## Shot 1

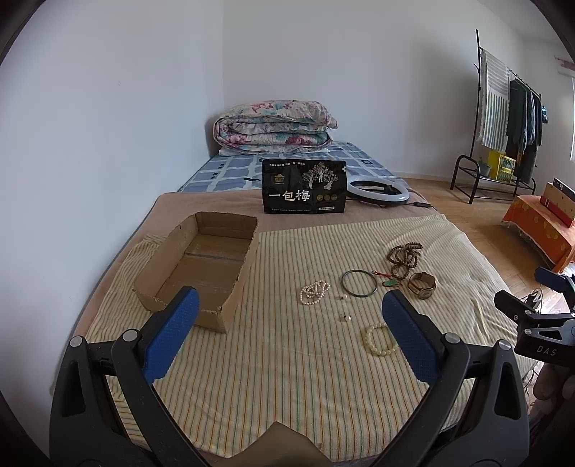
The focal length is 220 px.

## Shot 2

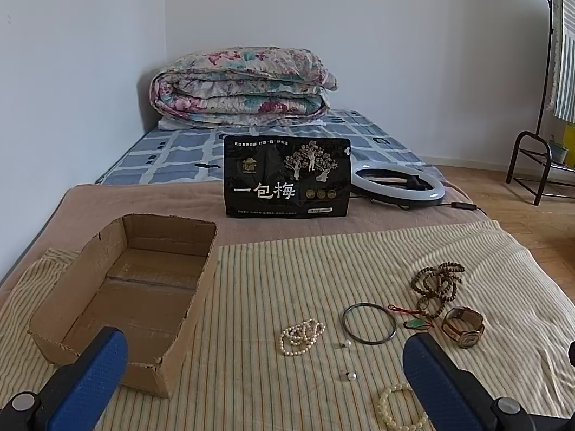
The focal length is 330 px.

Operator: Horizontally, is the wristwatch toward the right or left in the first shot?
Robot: right
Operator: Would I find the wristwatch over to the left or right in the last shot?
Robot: right
